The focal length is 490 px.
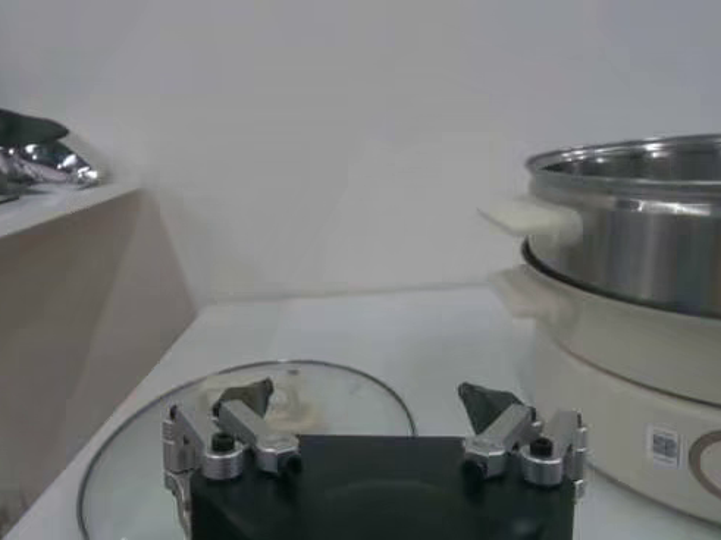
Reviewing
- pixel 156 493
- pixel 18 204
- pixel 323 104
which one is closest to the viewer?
pixel 156 493

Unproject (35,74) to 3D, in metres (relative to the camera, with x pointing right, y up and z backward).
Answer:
(-0.482, 0.290, -0.705)

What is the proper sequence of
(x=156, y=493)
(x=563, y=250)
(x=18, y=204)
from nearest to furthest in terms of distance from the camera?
(x=563, y=250), (x=156, y=493), (x=18, y=204)

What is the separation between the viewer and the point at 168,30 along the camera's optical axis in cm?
67.9

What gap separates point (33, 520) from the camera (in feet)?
1.133

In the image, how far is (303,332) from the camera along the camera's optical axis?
64.1 centimetres

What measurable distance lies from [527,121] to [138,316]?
2.226 ft

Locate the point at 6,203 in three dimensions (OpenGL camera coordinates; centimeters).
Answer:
(-40.9, 7.7, -54.6)

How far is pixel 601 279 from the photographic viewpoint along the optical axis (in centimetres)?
29.8

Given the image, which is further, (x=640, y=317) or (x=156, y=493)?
(x=156, y=493)

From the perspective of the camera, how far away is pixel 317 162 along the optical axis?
0.718 m

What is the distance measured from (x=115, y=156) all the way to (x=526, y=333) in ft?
2.110

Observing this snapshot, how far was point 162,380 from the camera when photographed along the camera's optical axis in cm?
53.9

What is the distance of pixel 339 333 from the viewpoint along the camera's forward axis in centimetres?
63.2

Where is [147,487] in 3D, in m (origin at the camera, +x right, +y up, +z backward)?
(-0.168, -0.171, -0.372)

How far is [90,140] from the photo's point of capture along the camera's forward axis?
72.6cm

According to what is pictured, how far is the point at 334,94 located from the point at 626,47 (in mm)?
397

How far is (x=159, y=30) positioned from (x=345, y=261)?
1.398 feet

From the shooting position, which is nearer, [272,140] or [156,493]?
[156,493]

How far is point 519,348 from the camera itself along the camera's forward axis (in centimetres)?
55.6

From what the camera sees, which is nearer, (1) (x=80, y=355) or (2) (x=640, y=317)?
(2) (x=640, y=317)

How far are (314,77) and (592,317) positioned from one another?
527 millimetres

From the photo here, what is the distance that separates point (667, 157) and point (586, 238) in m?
0.216
